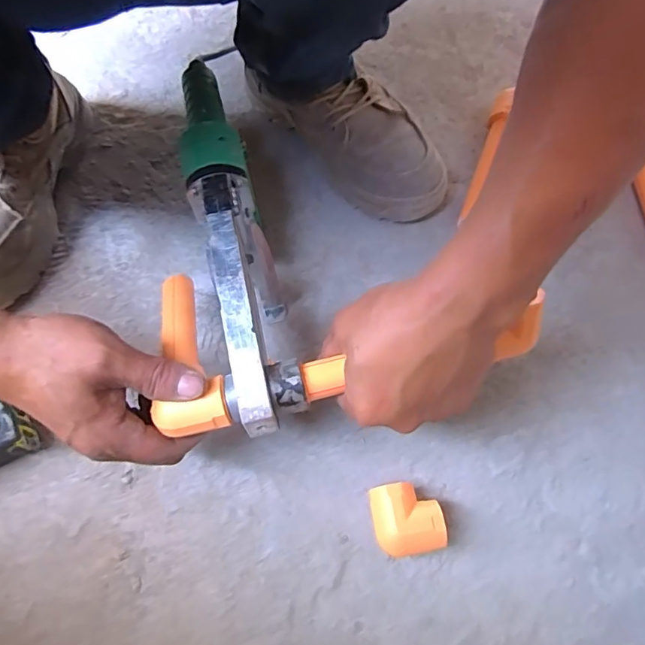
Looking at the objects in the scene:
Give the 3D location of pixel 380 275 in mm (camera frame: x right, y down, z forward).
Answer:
(57, -46, 497)

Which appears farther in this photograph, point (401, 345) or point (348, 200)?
point (348, 200)

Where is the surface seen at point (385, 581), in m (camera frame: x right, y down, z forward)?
(0.047, 0.193, 0.370)

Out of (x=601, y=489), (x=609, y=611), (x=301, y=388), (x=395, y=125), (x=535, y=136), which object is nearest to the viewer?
(x=535, y=136)

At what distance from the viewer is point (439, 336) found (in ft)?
0.907

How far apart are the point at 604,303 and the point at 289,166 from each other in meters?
0.353

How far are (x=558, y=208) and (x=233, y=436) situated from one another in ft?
0.983

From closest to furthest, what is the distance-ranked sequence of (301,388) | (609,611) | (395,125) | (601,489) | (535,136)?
1. (535,136)
2. (301,388)
3. (609,611)
4. (601,489)
5. (395,125)

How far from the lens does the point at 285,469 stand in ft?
1.345

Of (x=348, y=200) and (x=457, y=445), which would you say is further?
(x=348, y=200)

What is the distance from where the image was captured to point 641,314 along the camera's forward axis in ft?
1.521

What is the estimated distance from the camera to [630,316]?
467mm

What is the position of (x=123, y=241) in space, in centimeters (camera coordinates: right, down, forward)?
(-20.6, -8.3, 52.5)

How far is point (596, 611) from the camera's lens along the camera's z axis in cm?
35.4

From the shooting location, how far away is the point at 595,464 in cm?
40.1

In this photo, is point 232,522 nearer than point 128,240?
Yes

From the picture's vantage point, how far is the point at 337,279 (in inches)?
19.44

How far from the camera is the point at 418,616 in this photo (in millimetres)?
359

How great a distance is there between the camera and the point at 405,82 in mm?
617

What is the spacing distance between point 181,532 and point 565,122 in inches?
14.83

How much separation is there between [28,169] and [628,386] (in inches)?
22.89

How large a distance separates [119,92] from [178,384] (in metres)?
0.476

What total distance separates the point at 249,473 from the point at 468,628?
197mm
